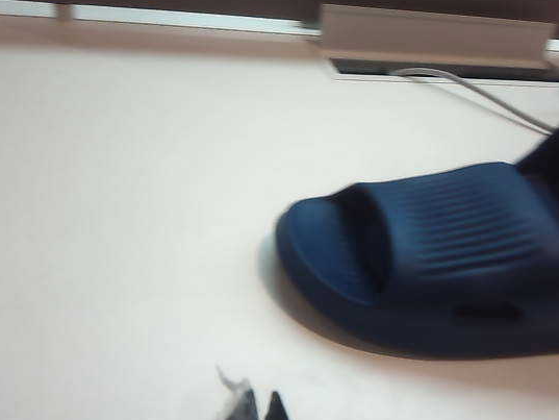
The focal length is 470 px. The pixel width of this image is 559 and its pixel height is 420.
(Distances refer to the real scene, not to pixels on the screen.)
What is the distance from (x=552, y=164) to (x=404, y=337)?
15.6cm

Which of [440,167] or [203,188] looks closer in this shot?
[203,188]

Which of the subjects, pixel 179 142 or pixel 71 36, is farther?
pixel 71 36

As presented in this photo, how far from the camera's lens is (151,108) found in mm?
442

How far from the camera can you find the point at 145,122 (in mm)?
420

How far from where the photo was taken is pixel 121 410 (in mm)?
208

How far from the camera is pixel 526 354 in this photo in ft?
0.831

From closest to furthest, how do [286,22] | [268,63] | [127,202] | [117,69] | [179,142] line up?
[127,202]
[179,142]
[117,69]
[268,63]
[286,22]

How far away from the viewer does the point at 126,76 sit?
1.614 feet

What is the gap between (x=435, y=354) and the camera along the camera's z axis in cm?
24.4

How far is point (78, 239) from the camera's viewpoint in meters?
0.292

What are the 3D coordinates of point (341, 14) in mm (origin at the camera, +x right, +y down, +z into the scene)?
(82, -257, 625)

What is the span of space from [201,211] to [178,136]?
4.21 inches

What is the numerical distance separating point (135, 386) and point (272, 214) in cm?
15.3

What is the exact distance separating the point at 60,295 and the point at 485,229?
22.6 centimetres

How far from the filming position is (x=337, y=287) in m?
0.246

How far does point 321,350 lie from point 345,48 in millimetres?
505

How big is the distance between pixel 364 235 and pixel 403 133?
0.716 ft

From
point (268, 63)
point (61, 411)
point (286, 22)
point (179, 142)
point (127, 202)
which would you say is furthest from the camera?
point (286, 22)

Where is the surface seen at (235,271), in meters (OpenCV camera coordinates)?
(-0.026, 0.037, 0.285)

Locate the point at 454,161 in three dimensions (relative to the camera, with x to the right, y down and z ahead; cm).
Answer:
(16.1, -4.5, 42.9)

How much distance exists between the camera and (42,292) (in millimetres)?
257

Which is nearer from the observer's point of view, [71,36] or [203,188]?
[203,188]
